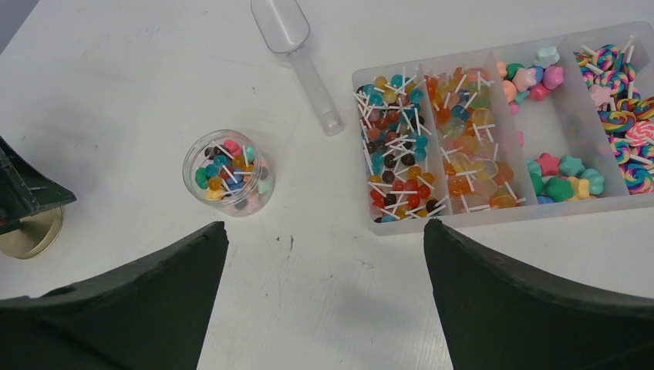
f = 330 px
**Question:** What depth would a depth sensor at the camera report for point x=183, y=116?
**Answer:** 45.1 cm

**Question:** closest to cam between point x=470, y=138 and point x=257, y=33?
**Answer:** Point x=470, y=138

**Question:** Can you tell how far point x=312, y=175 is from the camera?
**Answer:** 38.6 cm

